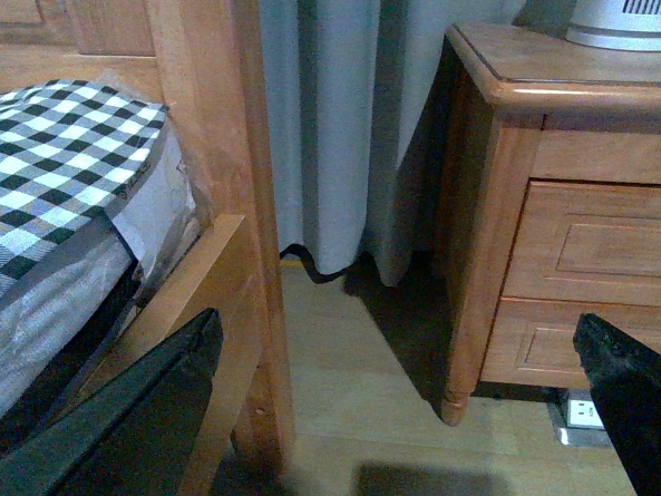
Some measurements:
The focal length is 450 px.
Given the nightstand near 491,184 and the checked cover near 67,162, the closer one to the gripper is the checked cover.
The left/right gap between the gripper fingers and the wooden post near 213,128 measures 11.3 cm to the left.
Measured from the camera, the wooden post near 213,128 is 32.3 cm away.
